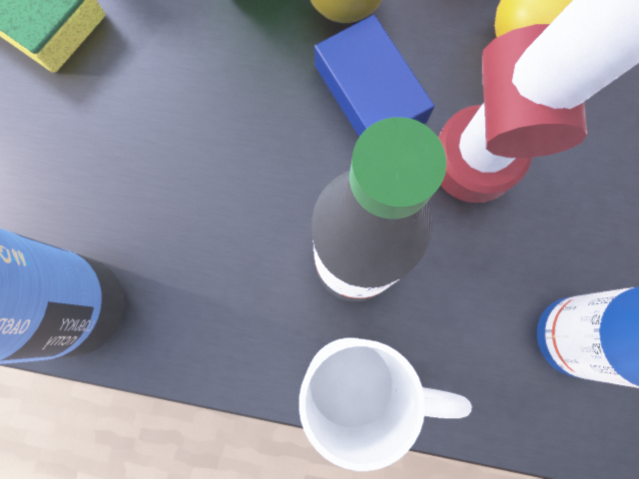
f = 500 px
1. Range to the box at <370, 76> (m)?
0.382
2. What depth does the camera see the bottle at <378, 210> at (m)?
0.166
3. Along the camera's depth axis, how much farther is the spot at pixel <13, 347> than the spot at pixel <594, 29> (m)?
0.057
